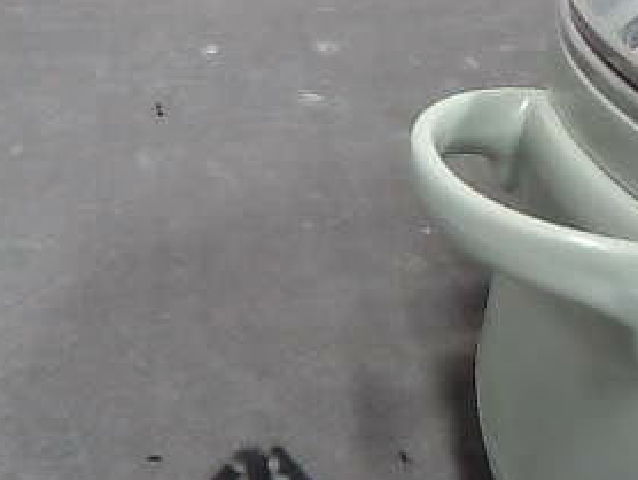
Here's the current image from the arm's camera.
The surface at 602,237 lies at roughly 18.8 cm from the camera.
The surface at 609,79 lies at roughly 20.7 cm from the camera.
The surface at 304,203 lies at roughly 43.3 cm from the camera.
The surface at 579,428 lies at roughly 22.9 cm from the camera.
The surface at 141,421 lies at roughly 31.5 cm from the camera.
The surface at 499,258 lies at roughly 19.7 cm from the camera.
